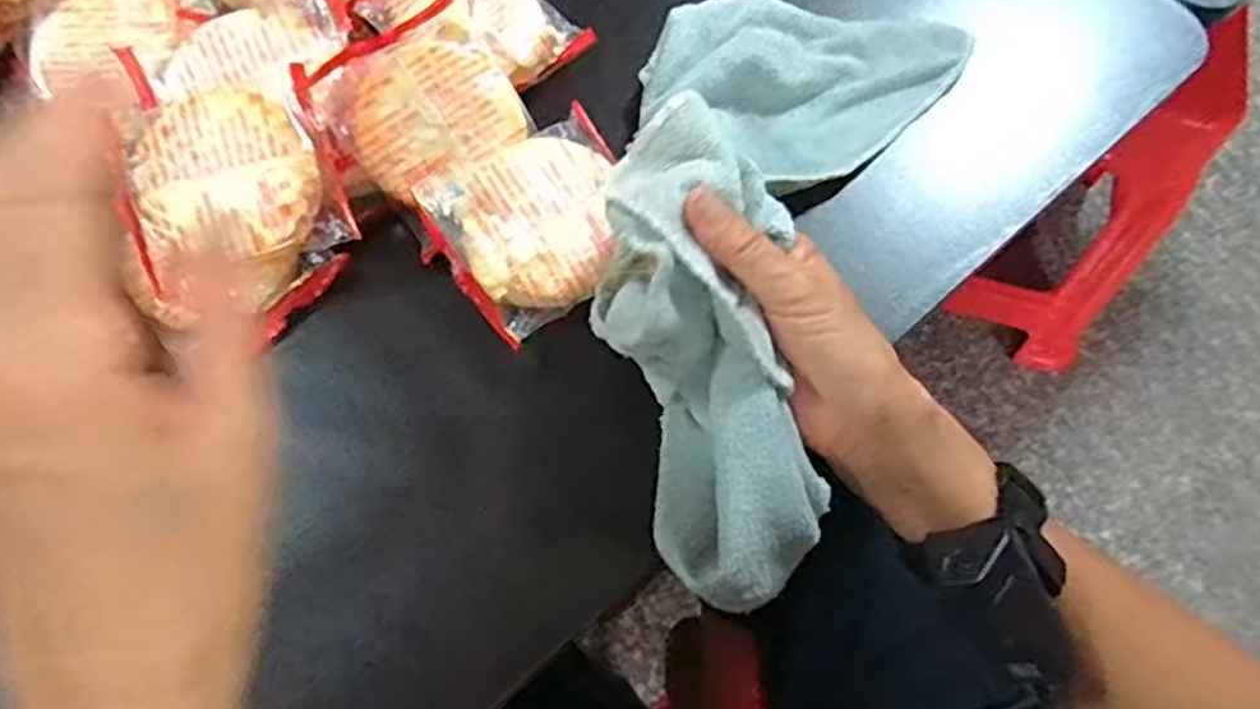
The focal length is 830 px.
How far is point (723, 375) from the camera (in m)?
0.330
